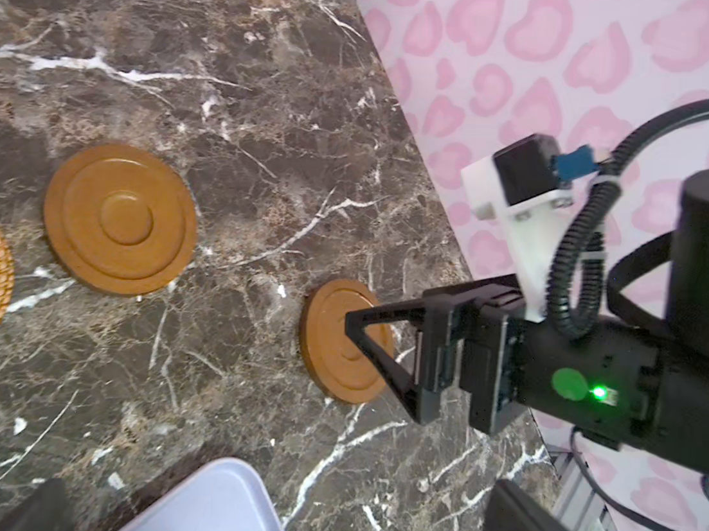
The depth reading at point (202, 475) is 291 mm.
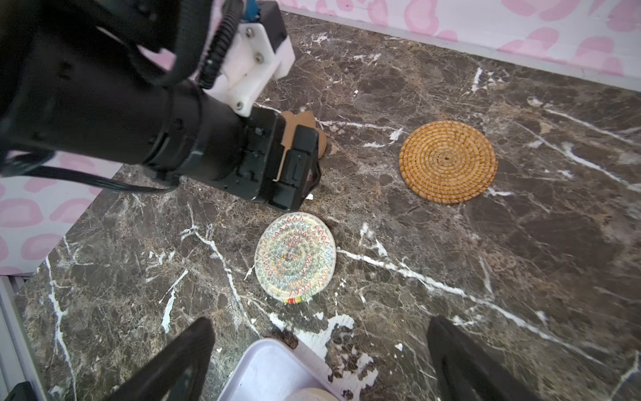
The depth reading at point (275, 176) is 180 mm.
